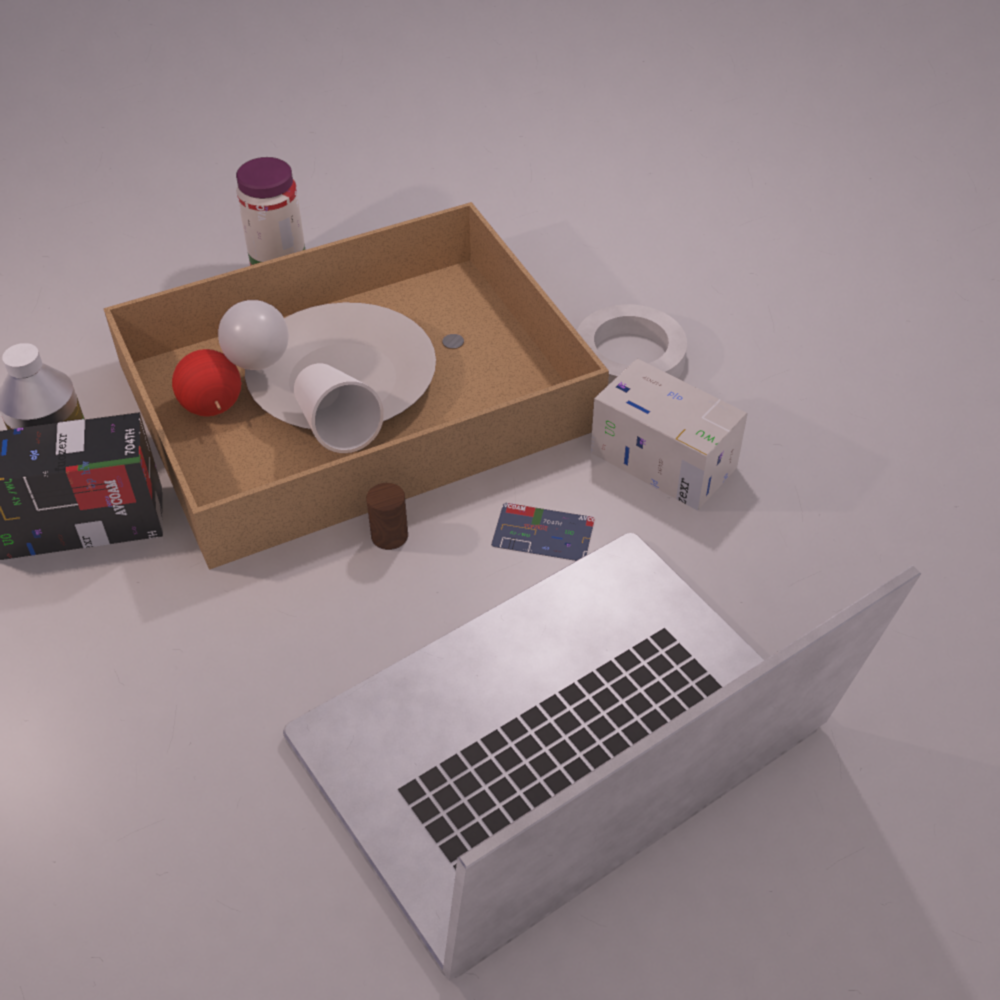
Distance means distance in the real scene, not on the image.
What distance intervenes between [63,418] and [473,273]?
1.587 feet

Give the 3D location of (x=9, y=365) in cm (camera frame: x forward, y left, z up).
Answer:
(108.6, 41.8, 11.5)

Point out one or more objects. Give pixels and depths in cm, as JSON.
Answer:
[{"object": "coin", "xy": [453, 341], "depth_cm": 132.1}, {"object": "jar", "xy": [269, 209], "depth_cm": 129.3}]

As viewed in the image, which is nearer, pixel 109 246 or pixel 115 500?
pixel 115 500

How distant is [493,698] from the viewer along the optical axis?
3.348 ft

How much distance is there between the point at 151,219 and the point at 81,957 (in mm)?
876

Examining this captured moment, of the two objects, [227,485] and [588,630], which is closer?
[588,630]

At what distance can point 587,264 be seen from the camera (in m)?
1.415

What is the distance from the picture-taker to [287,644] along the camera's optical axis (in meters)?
1.071

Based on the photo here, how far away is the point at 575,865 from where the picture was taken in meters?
0.847

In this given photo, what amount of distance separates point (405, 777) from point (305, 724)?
9.4 centimetres

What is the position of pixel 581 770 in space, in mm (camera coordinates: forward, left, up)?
(976, -62, -207)

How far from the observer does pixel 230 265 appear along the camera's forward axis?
4.646 feet

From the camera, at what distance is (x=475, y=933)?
81.7 cm

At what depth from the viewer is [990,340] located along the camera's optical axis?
52.24 inches

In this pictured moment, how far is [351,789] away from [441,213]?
2.143ft

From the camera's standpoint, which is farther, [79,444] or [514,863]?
[79,444]

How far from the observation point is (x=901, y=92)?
165.3 centimetres
